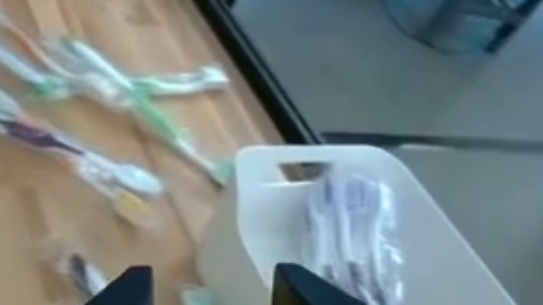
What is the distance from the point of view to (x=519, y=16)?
11.980 ft

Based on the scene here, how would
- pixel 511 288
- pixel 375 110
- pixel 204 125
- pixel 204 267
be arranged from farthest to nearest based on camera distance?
1. pixel 375 110
2. pixel 511 288
3. pixel 204 125
4. pixel 204 267

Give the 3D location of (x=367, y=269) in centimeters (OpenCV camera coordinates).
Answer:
(5.4, 6.8, 37.4)

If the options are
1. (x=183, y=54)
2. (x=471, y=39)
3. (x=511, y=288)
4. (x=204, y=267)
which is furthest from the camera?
(x=471, y=39)

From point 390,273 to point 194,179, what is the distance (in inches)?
5.97

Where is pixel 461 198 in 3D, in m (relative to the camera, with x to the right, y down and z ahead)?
(0.681, 0.173, 2.425)

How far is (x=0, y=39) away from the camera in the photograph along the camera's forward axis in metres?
0.45

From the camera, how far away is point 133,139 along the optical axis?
0.45m

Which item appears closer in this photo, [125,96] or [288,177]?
[288,177]

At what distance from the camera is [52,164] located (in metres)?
0.39

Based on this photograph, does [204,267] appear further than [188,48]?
No

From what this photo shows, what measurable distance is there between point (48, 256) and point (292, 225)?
0.17m

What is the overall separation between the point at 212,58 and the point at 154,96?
0.350 feet

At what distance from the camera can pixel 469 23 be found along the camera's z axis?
3589 millimetres

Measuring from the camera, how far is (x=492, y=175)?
8.757 ft

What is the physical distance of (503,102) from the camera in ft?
10.75

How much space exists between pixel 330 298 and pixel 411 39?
3398 mm

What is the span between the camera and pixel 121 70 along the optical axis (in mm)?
469

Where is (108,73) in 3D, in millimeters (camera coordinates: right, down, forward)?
(-122, -59, 458)

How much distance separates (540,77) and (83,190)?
378.2cm

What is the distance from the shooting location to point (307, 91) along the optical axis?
2.47 metres

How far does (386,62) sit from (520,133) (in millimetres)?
707

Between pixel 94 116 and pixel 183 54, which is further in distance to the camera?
pixel 183 54
